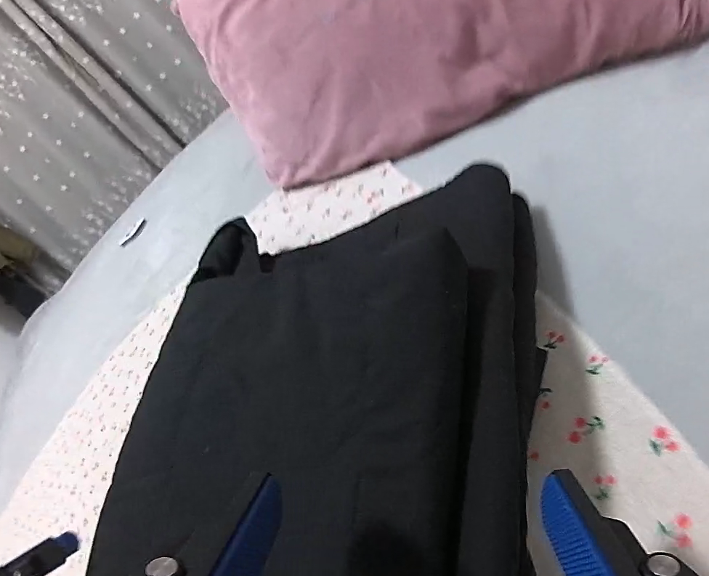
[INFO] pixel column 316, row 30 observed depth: 39.5 cm.
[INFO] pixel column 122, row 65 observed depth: 166.8 cm.
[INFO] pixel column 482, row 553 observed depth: 12.2 cm.
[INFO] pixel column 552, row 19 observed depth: 31.6 cm.
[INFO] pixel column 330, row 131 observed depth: 44.7 cm.
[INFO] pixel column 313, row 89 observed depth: 42.7 cm.
